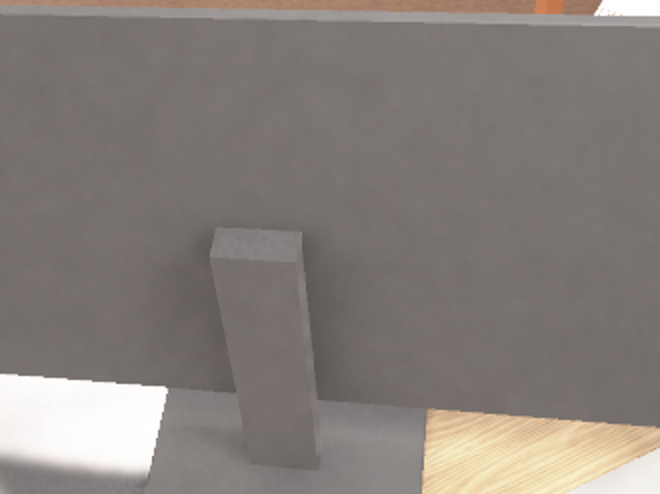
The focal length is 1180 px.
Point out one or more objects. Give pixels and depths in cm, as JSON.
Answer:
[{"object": "monitor", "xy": [315, 211], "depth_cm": 73.6}]

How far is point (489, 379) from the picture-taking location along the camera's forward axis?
86.2 cm

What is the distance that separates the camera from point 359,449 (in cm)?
95.6

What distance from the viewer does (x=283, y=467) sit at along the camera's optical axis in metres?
0.947

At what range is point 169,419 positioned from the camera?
98.0 cm

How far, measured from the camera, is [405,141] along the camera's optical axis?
67.9cm

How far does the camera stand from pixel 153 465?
95.4cm

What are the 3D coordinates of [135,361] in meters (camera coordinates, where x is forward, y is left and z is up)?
(0.898, 0.150, -0.088)

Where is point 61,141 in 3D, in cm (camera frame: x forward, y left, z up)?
(70.9, 16.5, 6.5)

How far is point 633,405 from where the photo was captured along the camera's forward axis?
0.867 metres

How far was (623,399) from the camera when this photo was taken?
0.862 m
